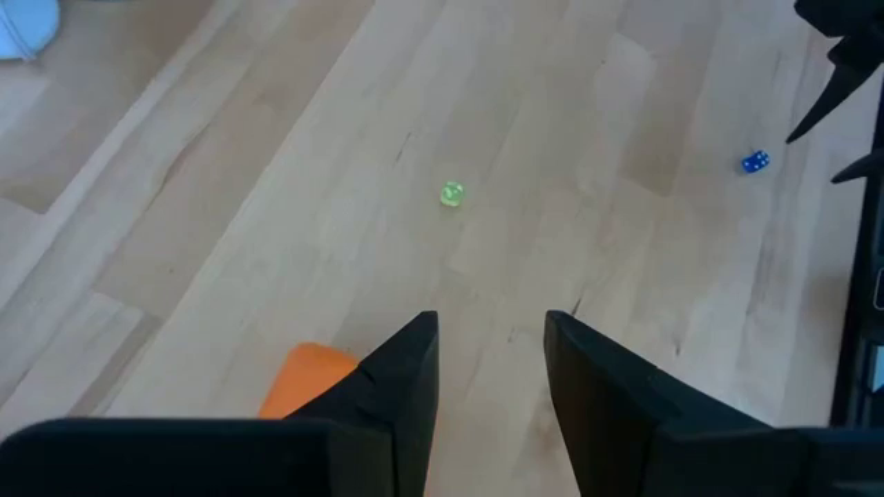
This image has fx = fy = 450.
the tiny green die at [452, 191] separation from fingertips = 8.6 inches
